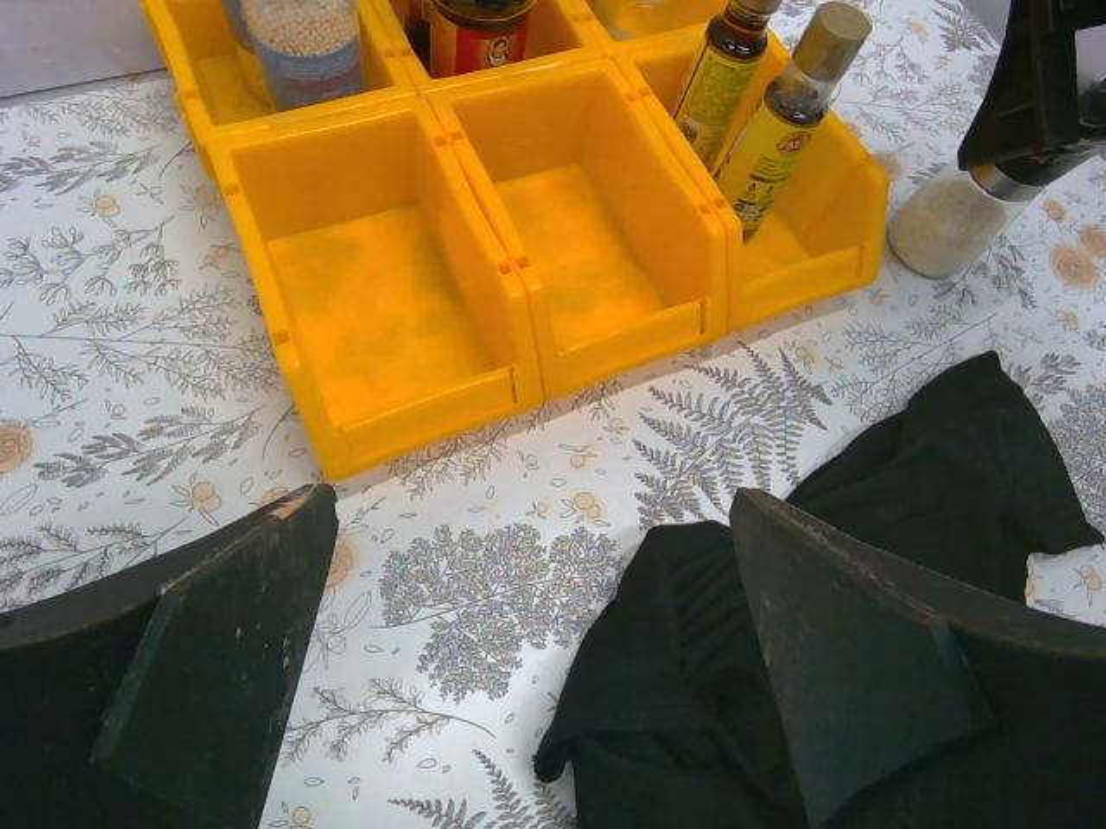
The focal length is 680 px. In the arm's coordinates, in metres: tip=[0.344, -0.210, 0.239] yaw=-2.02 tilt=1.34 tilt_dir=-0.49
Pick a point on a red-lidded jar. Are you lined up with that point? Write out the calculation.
Red-lidded jar: at (474, 33)
Spot straight below the gripper: (466, 643)
Error right in the image ~ -0.019 m
Error up in the image ~ 0.313 m
Image right, in the arm's axes = (cos(yaw), sin(yaw)) = (cos(-2.02), sin(-2.02)) = (-0.434, -0.901)
Image up, in the arm's axes = (-sin(yaw), cos(yaw)) = (0.901, -0.434)
Move = error right * image right + error up * image up = -0.019 * (-0.434, -0.901) + 0.313 * (0.901, -0.434) = (0.290, -0.119) m
Target = tip + move = (0.344, -0.210) + (0.290, -0.119) = (0.634, -0.329) m
Distance to move = sqrt(0.290**2 + (-0.119)**2) = 0.313 m
Lined up (within 0.02 m)? 0.313 >= 0.02, so no
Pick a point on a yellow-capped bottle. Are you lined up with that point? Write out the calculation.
Yellow-capped bottle: at (757, 164)
Spot straight below the gripper: (466, 643)
Error right in the image ~ 0.154 m
Error up in the image ~ 0.265 m
Image right, in the arm's axes = (cos(yaw), sin(yaw)) = (cos(-2.02), sin(-2.02)) = (-0.434, -0.901)
Image up, in the arm's axes = (-sin(yaw), cos(yaw)) = (0.901, -0.434)
Move = error right * image right + error up * image up = 0.154 * (-0.434, -0.901) + 0.265 * (0.901, -0.434) = (0.172, -0.254) m
Target = tip + move = (0.344, -0.210) + (0.172, -0.254) = (0.516, -0.464) m
Distance to move = sqrt(0.172**2 + (-0.254)**2) = 0.307 m
Lined up (within 0.02 m)? 0.307 >= 0.02, so no
